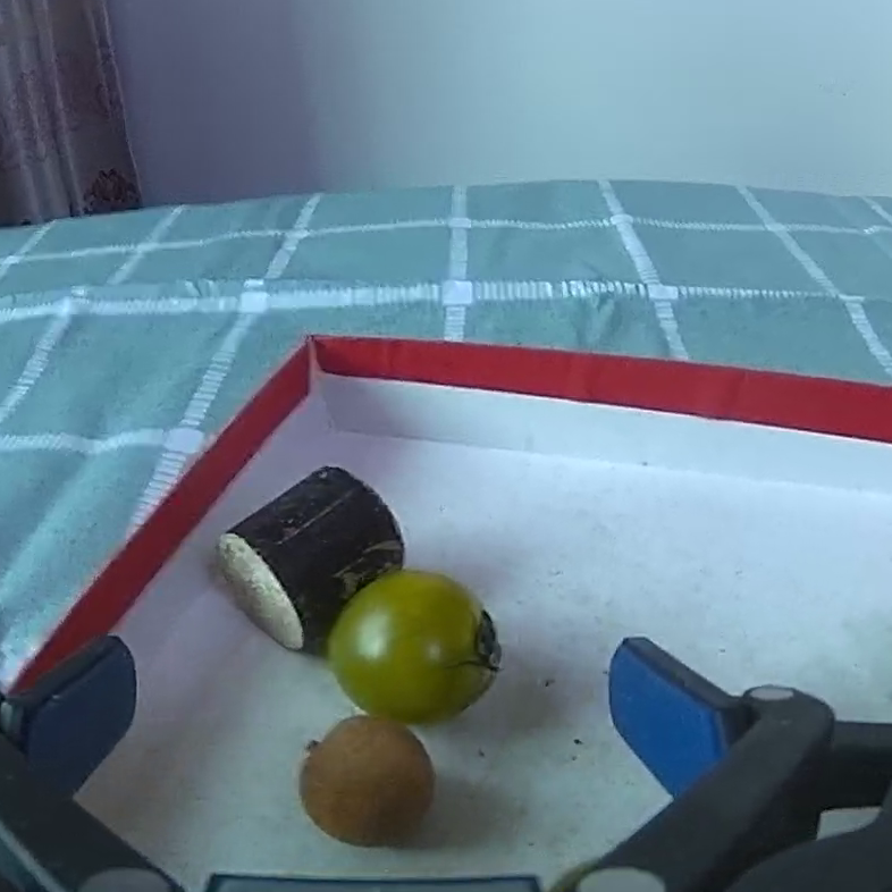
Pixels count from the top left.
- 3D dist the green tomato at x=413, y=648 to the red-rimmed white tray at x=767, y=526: 119 mm
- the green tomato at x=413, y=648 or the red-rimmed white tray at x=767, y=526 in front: the green tomato
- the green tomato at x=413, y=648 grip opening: 34 mm
